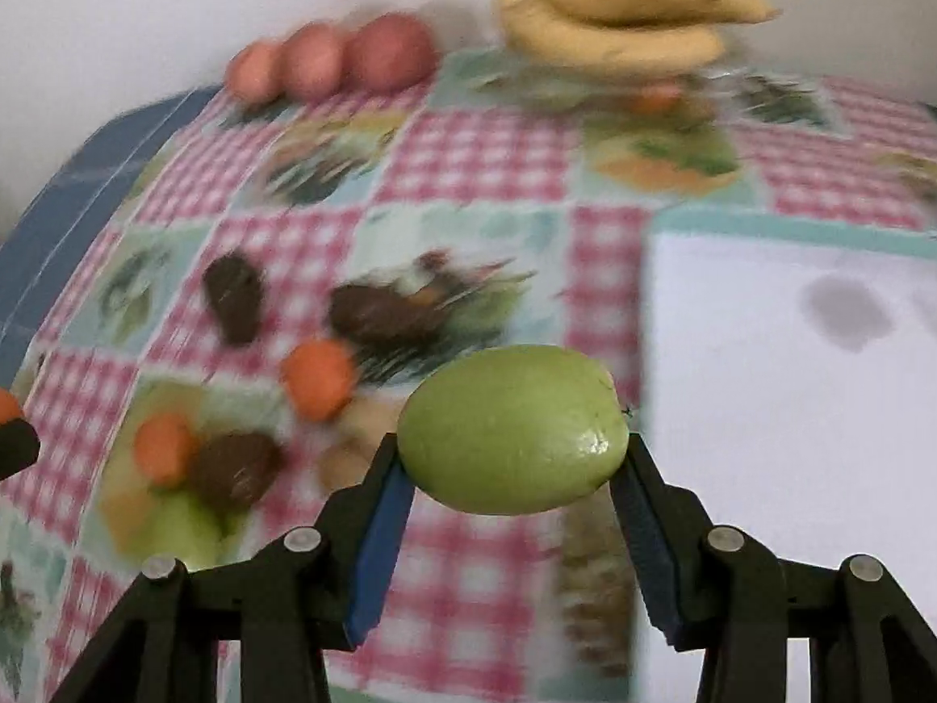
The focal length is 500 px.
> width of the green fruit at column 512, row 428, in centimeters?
4.8
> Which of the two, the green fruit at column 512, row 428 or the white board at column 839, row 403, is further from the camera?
white board
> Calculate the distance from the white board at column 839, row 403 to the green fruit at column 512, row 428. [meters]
0.175
